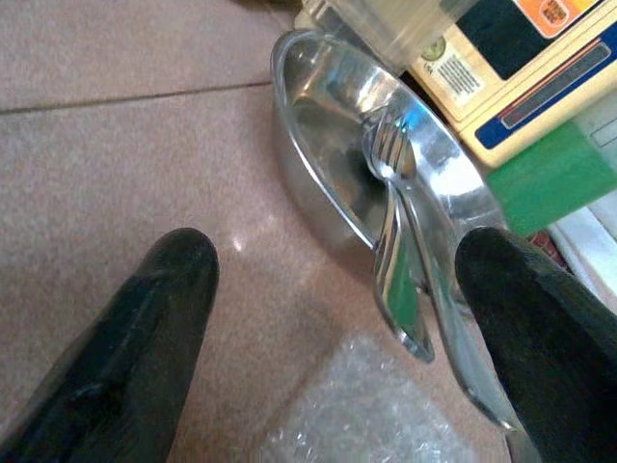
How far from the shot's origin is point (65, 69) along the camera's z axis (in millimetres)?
122

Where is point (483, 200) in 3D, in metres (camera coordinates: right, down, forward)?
(0.105, -0.018, 0.232)

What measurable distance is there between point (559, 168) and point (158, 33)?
0.853 ft

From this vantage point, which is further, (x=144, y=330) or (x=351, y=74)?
(x=351, y=74)

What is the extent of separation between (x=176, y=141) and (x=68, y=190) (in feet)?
0.14

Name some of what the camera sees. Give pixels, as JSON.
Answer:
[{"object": "fork", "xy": [389, 232]}]

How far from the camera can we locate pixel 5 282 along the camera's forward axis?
84 mm

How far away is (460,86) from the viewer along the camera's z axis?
0.914 feet

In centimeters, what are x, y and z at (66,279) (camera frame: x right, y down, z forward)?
(-5.8, 1.2, 9.2)

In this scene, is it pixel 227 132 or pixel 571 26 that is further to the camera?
pixel 571 26

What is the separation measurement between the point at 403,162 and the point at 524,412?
154mm

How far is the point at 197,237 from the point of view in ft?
0.30

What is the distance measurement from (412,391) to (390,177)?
10.1cm

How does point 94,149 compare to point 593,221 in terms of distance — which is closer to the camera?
point 94,149

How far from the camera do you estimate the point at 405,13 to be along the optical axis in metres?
0.24

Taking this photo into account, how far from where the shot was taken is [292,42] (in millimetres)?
166

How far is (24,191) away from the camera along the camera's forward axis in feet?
0.32

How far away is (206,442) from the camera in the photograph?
0.291 feet
